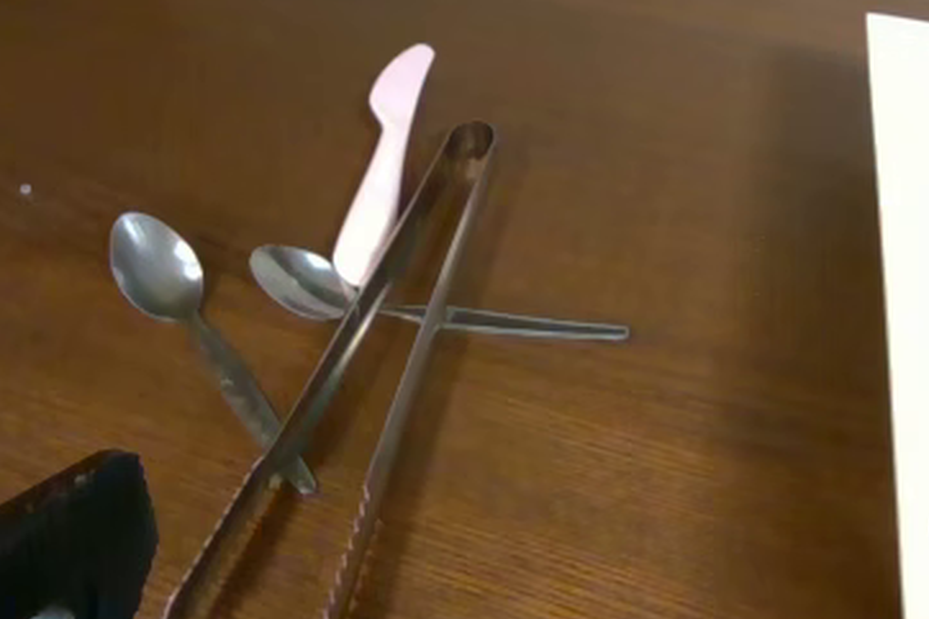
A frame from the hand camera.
(1) gripper close to the metal utensil at (465,152): should it move right or left to back off?
1: right 2: left
Solution: 1
(2) quick one: in the image, would the pale plastic knife at (399,88) go down or up to get to the spoon at (152,258)?
1: down 2: up
Solution: 1
(3) If the robot picked up the spoon at (152,258), which horizontal direction would it need to carry it to reach the metal utensil at (465,152)?
1: right 2: left
Solution: 1
(4) Would advancing the gripper 9.5 in along its pointing direction leave the fingertips short of the point level with the pale plastic knife at (399,88)?
1: No 2: Yes
Solution: 2
(5) Does the spoon at (152,258) need to move down or up in the image so that it reaches the metal utensil at (465,152)?
1: down 2: up
Solution: 2
(6) Horizontally, relative to the pale plastic knife at (399,88), is the spoon at (152,258) left or right in the picture?
1: right 2: left
Solution: 2
(7) Does 5 in of forward motion undershoot the metal utensil at (465,152), in terms of where the gripper's fingertips end up?
1: No 2: Yes
Solution: 2
